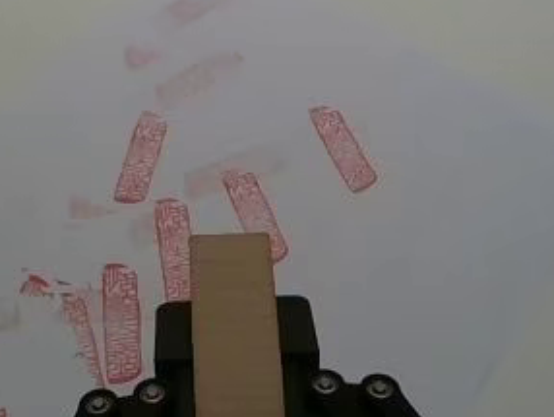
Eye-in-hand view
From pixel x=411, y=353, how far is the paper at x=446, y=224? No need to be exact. 49 mm.
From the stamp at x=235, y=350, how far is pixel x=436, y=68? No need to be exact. 190 mm.
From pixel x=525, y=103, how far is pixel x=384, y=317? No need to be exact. 104 mm.
